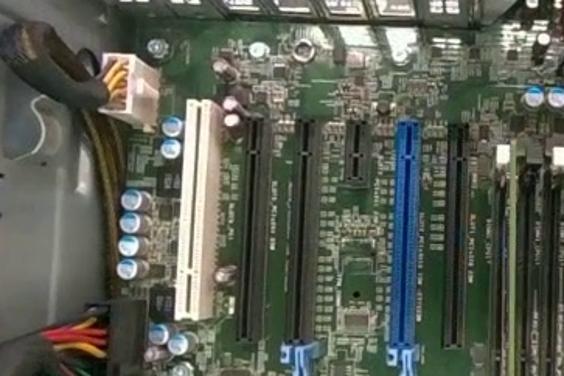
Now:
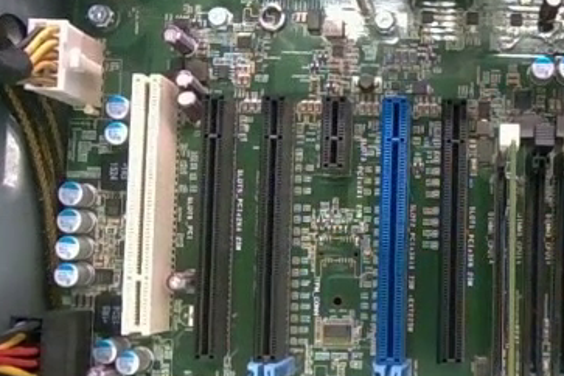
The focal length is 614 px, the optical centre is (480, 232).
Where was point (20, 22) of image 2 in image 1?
[93, 55]
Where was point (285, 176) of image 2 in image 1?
[313, 187]
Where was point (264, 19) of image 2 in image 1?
[297, 52]
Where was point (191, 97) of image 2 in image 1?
[236, 119]
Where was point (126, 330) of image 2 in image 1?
[179, 316]
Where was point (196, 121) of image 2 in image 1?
[237, 139]
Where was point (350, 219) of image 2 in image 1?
[368, 224]
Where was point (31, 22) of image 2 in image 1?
[105, 56]
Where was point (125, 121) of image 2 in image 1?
[178, 139]
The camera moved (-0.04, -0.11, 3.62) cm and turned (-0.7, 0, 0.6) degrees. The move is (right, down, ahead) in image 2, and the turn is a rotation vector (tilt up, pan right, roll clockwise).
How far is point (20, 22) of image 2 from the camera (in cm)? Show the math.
Same point in image 1: (93, 55)
Lens distortion: too large to triangulate
Depth by eye ~ 20.0 cm
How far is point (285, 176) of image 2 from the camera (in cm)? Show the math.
Same point in image 1: (313, 187)
Lens distortion: small
With the camera's turn undone = (313, 187) rotated by (0.7, 0, -0.6) degrees = (312, 181)
Disparity in x = 312 - 285 = 27 px
Pixels from centre = 312 - 480 = -168 px
Depth = (focal length * move right - pixels from centre * move ahead) / disparity = (614 * (-0.04) - (-168) * 3.62) / 27 = (-24.56 - (-608.16)) / 27 = 583.6 / 27 = 21.6 cm
